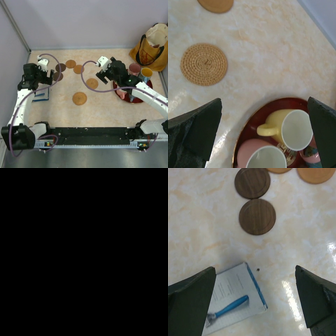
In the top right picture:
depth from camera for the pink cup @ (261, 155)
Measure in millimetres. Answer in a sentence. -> The pink cup @ (261, 155) has a depth from the camera of 335 millimeters.
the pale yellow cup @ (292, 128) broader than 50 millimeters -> yes
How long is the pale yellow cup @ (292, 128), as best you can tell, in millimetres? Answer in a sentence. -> In the real world, the longest dimension of the pale yellow cup @ (292, 128) is about 111 millimeters.
